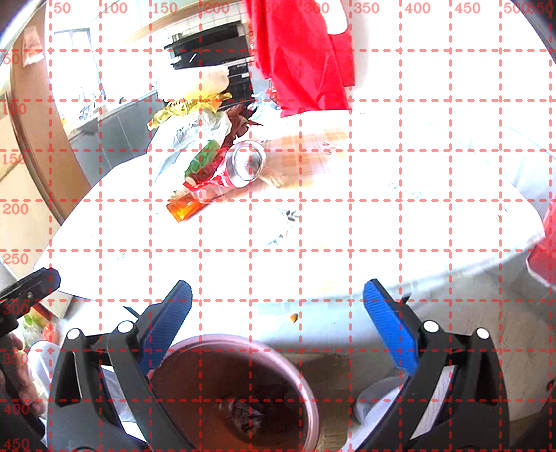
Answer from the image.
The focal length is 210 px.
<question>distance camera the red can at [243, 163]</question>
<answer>Its depth is about 10.4 inches.</answer>
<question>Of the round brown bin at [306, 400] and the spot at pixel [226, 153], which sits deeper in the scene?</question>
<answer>I think the spot at pixel [226, 153].</answer>
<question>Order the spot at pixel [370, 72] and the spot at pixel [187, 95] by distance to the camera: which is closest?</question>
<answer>The spot at pixel [187, 95], it seems.</answer>
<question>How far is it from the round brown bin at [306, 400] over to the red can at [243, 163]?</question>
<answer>I'd say 12.1 inches.</answer>
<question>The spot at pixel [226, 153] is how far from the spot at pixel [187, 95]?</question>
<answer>It comes to 4.9 inches.</answer>
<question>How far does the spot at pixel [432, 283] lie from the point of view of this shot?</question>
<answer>Approximately 6.7 inches.</answer>
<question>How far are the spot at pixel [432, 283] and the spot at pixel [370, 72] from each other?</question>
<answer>They're about 25.5 inches apart.</answer>
